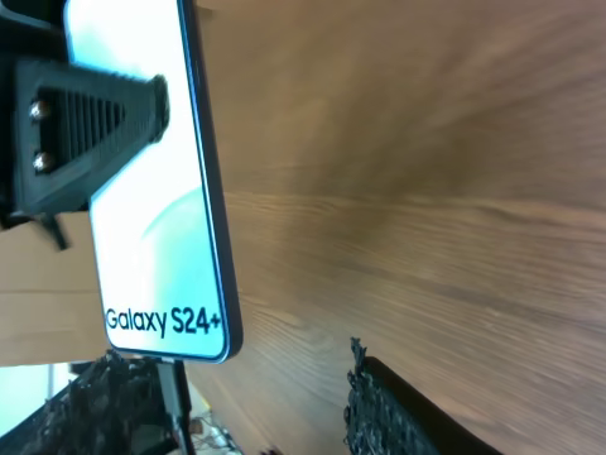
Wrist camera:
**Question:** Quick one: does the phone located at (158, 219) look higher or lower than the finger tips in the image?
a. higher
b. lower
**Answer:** a. higher

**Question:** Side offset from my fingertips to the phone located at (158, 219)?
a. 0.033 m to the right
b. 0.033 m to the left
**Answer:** b. 0.033 m to the left

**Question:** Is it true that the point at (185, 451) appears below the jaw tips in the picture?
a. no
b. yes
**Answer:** b. yes

